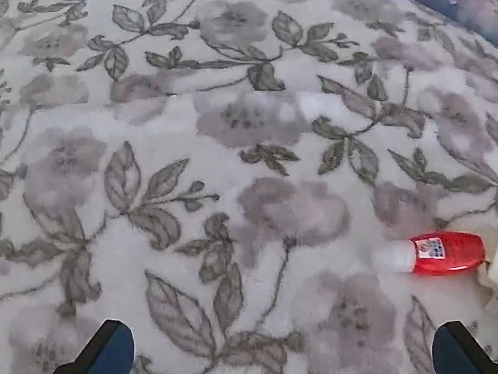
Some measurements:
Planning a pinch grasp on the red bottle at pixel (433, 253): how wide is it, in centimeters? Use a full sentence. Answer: The red bottle at pixel (433, 253) has a width of 2.5 cm.
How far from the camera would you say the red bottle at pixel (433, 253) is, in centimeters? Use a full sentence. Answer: The red bottle at pixel (433, 253) sits 21.0 cm from the camera.
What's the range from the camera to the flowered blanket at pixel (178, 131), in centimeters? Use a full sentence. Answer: The estimated depth of the flowered blanket at pixel (178, 131) from the camera is 24.4 cm.
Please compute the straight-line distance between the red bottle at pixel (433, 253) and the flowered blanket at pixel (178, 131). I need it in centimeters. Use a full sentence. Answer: From the red bottle at pixel (433, 253) to the flowered blanket at pixel (178, 131) it is 18.3 cm.
